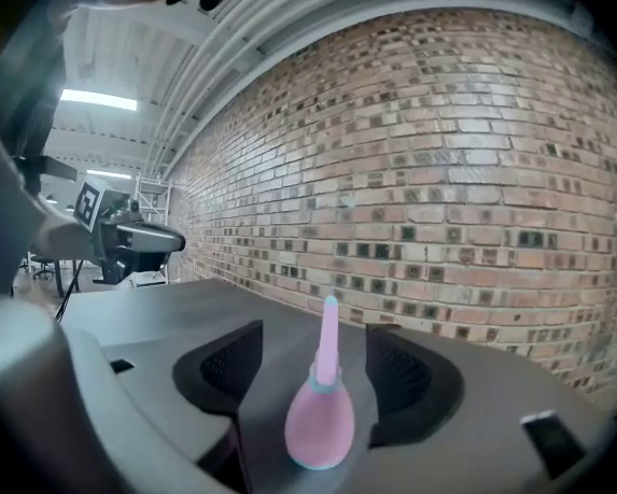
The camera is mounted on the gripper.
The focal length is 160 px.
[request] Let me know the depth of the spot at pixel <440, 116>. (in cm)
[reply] about 36.2 cm
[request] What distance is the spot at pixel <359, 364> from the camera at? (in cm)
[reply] about 31.8 cm
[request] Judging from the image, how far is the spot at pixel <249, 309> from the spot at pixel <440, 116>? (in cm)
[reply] about 99.0 cm
